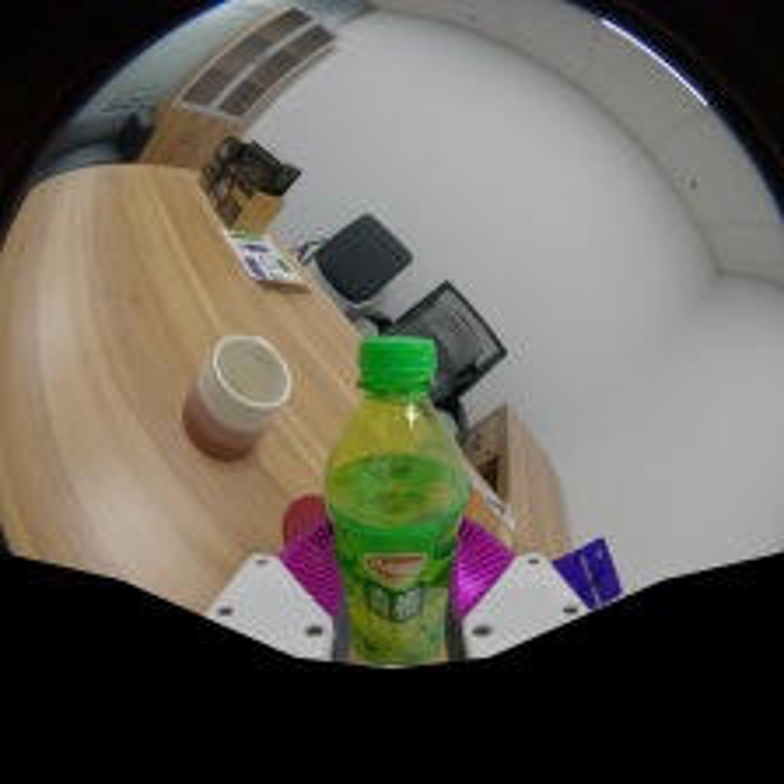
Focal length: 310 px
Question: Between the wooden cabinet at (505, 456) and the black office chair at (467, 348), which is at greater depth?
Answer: the black office chair

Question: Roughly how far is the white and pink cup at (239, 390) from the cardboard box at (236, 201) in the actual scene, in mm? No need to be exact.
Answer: 422mm

